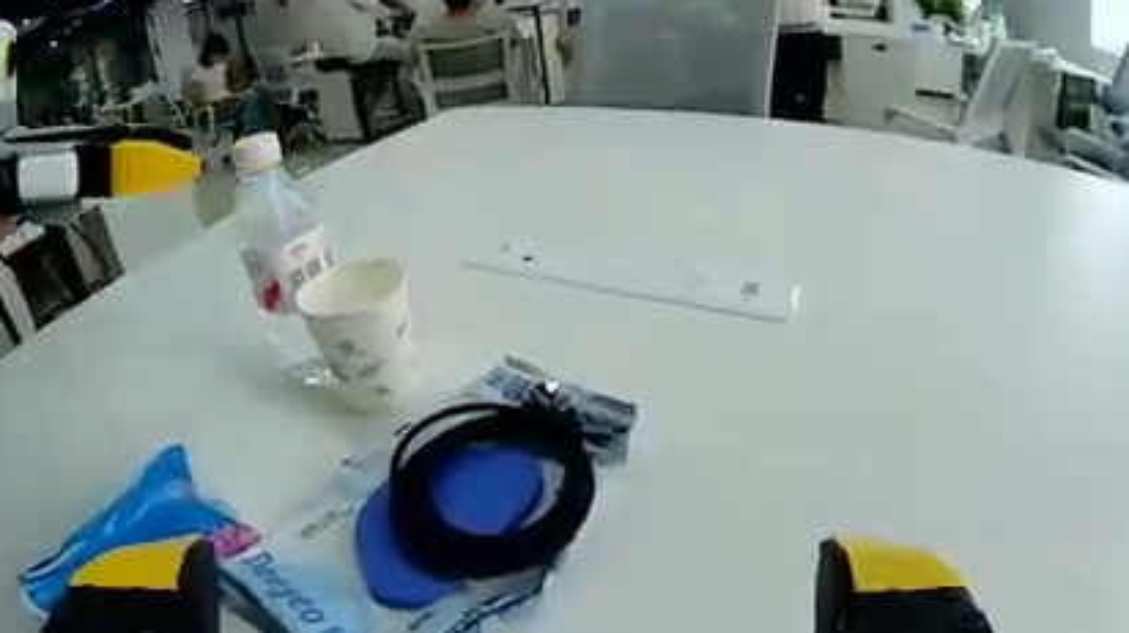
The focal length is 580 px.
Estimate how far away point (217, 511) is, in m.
0.267
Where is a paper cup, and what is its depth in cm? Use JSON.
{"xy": [374, 308], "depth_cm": 32.9}
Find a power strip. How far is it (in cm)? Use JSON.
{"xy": [724, 291], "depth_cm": 44.3}
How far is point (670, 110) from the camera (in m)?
1.062
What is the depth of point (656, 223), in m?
0.573
